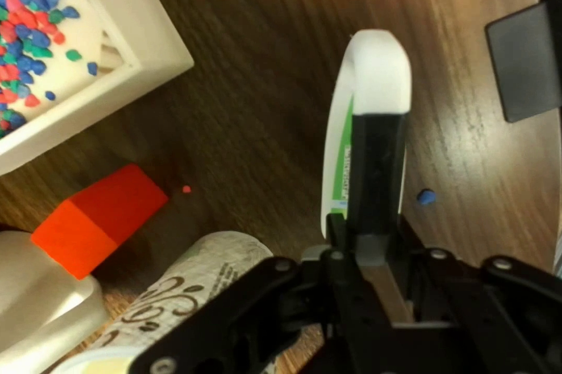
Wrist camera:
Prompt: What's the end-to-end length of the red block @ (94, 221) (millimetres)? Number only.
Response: 64

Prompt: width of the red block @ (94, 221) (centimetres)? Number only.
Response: 2.9

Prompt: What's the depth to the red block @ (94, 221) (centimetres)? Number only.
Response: 16.4

